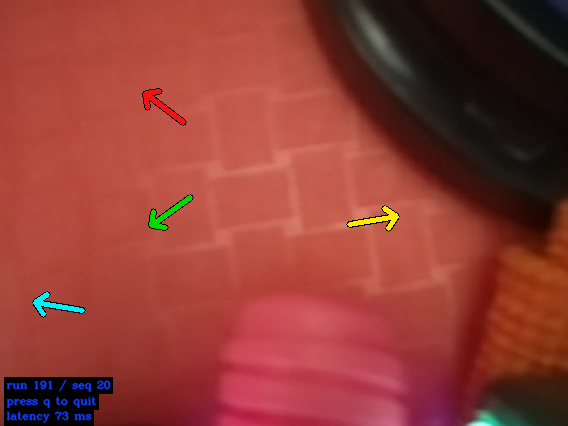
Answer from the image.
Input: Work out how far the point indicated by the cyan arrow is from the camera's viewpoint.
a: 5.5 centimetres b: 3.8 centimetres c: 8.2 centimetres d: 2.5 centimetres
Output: c
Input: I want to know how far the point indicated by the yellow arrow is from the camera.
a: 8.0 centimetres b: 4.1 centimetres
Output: a
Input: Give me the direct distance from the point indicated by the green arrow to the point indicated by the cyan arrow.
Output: 2.0 centimetres
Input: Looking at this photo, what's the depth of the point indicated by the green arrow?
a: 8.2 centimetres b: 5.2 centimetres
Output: a
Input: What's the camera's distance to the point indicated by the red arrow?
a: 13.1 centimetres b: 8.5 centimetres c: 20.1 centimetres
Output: b
